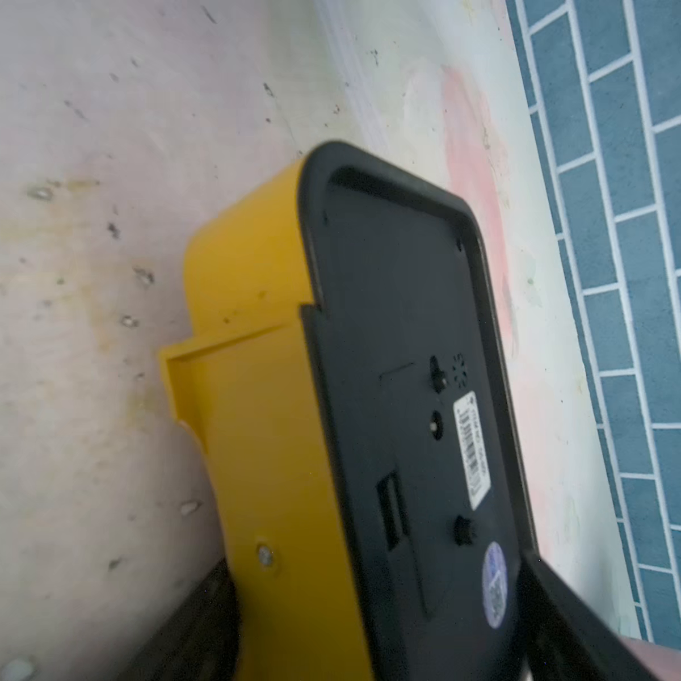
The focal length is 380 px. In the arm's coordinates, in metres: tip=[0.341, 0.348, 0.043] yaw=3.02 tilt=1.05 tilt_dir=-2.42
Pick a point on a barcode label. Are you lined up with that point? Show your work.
Barcode label: at (467, 417)
Going straight down, the gripper lands at: (295, 550)
Gap right in the image: about 0.032 m
Gap up in the image: about 0.037 m
Image right, in the arm's axes = (cos(yaw), sin(yaw)) = (cos(3.02), sin(3.02)) = (-0.993, 0.121)
Image up, in the arm's axes = (-sin(yaw), cos(yaw)) = (-0.121, -0.993)
Move = gap right * image right + gap up * image up = 0.032 * (-0.993, 0.121) + 0.037 * (-0.121, -0.993) = (-0.036, -0.033) m
New position = tip + move = (0.341, 0.348) + (-0.036, -0.033) = (0.305, 0.315) m
Distance to move = sqrt((-0.036)^2 + (-0.033)^2) = 0.049 m
Lined up (within 0.02 m)? 0.049 >= 0.02, so no
